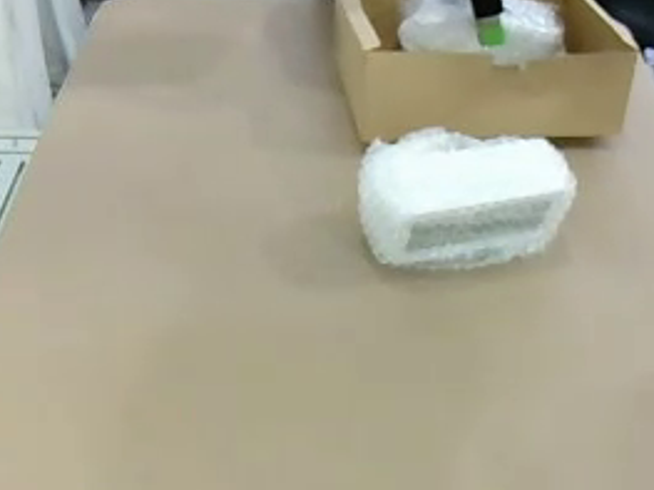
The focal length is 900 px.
How far away does the table at [307, 389] sit from the point where this was shot? Tell me briefly. 57.9 centimetres or so.
Give the depth of the point at [478, 46] relative to the camera. Tell me briefly. Its depth is about 81.9 centimetres.
Depth of the point at [180, 8] from the viewer? Tell me briefly. Depth: 96.8 centimetres.
I'm trying to figure out if the point at [622, 195] or the point at [630, 319] is closer to the camera. Which? Tell me briefly. The point at [630, 319] is closer to the camera.
Quick one: depth of the point at [210, 319]? Tell me briefly. The camera is 62.2 centimetres from the point at [210, 319].
Please estimate how far the point at [478, 46] lies from the table at [307, 389]. Tell me briefly. ~39.7 centimetres
